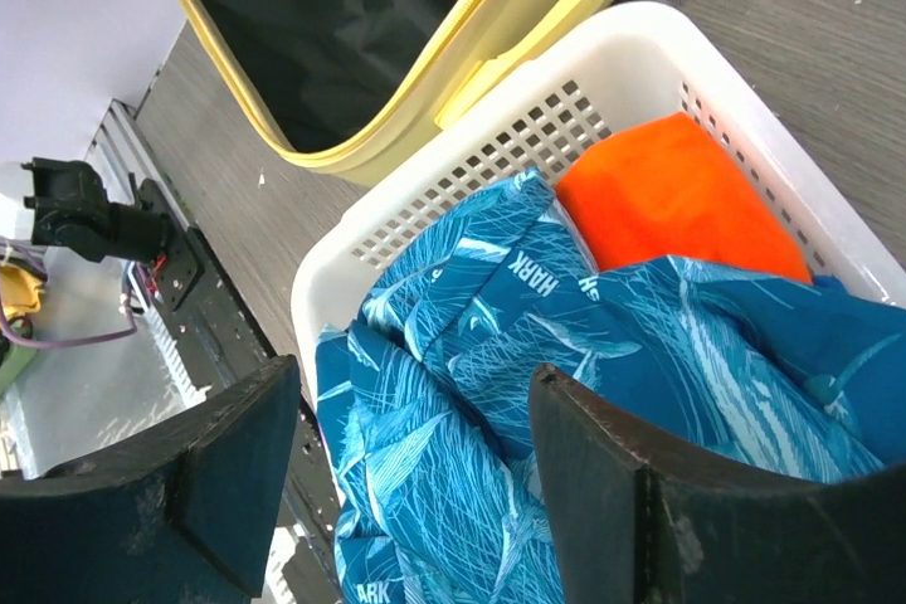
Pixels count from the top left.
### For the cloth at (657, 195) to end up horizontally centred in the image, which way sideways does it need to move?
left

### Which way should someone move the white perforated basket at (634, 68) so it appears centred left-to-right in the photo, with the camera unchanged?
left

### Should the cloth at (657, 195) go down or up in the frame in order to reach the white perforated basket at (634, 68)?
up

